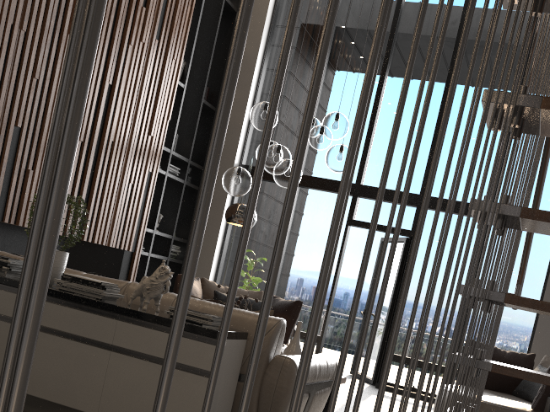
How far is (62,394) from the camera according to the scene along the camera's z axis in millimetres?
3827

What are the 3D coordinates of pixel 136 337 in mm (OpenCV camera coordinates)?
(-714, 671, 3741)

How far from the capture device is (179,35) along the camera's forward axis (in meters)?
8.93

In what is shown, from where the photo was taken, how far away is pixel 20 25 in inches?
258

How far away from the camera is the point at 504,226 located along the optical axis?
85.1 inches

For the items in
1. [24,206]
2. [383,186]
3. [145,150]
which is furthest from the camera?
[145,150]

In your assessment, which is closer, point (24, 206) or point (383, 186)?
point (383, 186)

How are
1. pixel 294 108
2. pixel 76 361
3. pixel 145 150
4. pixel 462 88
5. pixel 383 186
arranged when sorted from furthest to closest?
pixel 294 108 > pixel 462 88 > pixel 145 150 > pixel 76 361 > pixel 383 186

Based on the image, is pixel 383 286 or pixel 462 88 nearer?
pixel 383 286

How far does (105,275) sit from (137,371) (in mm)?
4927

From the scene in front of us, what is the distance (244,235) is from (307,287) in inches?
371

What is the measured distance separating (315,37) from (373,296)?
9788mm

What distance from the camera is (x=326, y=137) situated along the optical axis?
5.73 metres

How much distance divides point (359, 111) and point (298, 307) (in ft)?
24.2

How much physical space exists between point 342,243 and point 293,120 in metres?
1.85

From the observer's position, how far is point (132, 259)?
8.75 meters

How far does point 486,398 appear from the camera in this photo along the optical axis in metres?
6.67

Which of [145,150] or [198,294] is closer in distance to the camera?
[198,294]

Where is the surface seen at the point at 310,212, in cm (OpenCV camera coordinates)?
(48, 10, 1007)

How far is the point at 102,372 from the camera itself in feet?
12.4

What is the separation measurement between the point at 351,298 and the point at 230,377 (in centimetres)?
2391

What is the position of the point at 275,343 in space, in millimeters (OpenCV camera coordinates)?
(2, 746, 3974)

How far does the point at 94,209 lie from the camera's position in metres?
7.88
